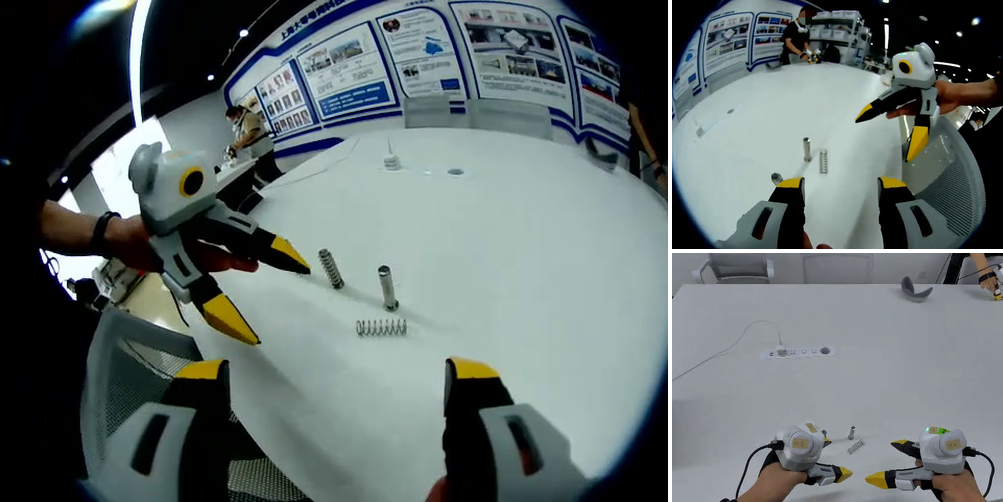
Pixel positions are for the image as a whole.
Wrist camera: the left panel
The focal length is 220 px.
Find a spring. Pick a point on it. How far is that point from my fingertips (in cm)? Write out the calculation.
Where the fingertips would meet: pixel (344, 359), depth ≈ 12.5 cm
Spring: pixel (381, 326), depth ≈ 22.0 cm
Ahead = object depth - fingertip depth = 22.0 - 12.5 = 9.5 cm
Right of the fingertips ≈ 4.1 cm
Down from the fingertips ≈ 0.9 cm
Distance = √(ahead² + right² + down²) = √(9.5² + 4.1² + 0.9²) = 10.4 cm
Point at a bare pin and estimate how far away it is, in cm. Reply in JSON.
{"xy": [387, 286], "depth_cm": 21.1}
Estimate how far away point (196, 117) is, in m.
3.134
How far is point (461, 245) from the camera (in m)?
0.269
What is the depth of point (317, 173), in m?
0.723
